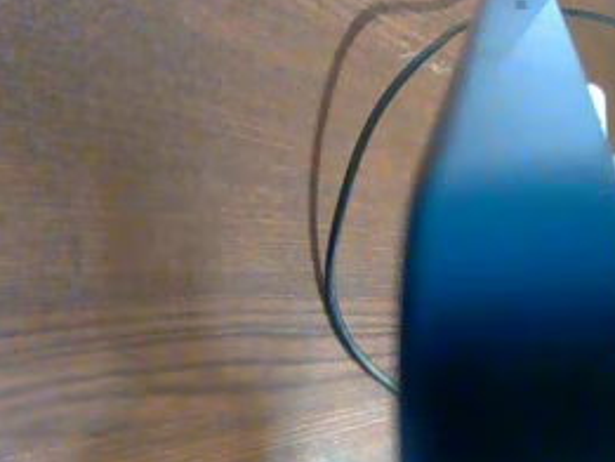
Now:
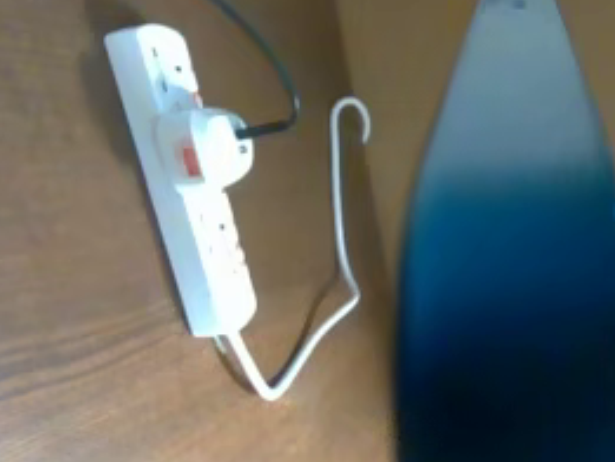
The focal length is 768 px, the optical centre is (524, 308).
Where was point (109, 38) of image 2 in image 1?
hidden
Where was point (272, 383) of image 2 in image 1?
hidden
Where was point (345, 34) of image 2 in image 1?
out of view
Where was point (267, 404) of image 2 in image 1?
hidden
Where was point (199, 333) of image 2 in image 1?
hidden
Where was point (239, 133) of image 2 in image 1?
out of view
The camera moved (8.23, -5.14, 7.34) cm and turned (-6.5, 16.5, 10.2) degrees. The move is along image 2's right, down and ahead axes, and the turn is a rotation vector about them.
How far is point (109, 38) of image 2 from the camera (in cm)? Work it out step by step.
Same point in image 1: hidden, so can't triangulate
Depth: about 47.3 cm
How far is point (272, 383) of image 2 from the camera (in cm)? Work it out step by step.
Same point in image 1: hidden, so can't triangulate
Depth: about 62.9 cm
